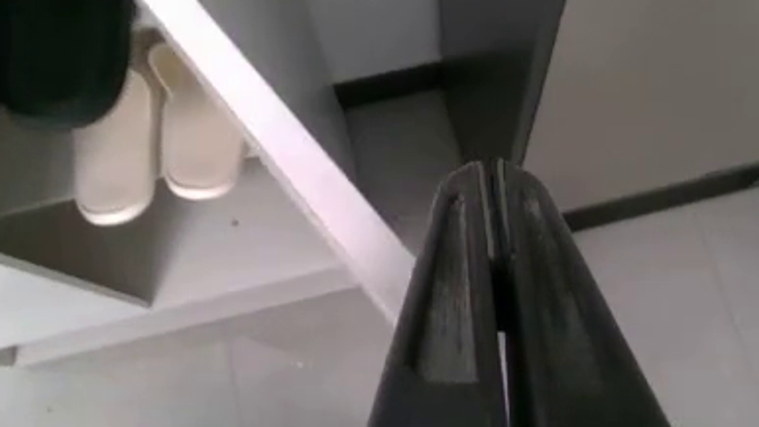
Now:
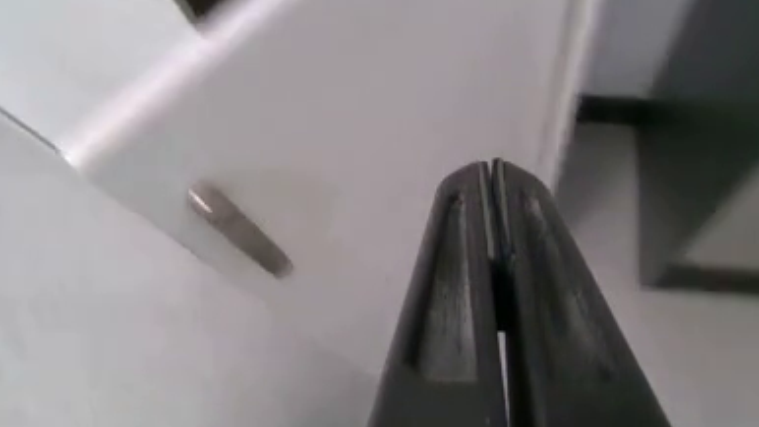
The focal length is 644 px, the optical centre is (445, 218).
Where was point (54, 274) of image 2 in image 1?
out of view
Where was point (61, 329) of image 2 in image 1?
out of view
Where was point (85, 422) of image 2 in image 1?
out of view
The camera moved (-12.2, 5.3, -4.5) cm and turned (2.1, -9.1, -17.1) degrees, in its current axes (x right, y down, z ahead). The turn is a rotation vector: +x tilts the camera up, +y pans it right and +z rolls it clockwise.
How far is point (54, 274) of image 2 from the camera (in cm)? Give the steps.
In image 1: out of view, so can't triangulate
Estimated depth ~ 117.6 cm
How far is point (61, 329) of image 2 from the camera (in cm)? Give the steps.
In image 1: out of view, so can't triangulate
Estimated depth ~ 113.7 cm
